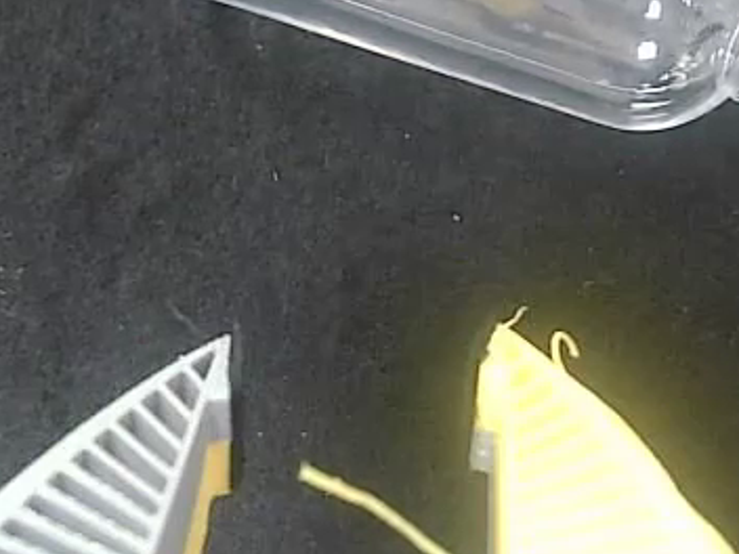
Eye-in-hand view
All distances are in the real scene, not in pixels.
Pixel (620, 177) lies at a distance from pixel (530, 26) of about 4.1 cm.
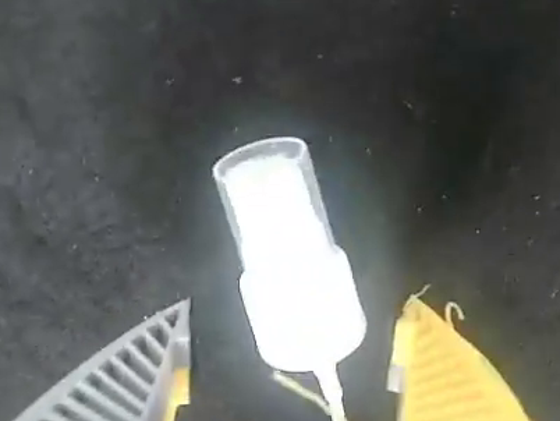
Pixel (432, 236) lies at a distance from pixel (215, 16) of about 6.4 cm.
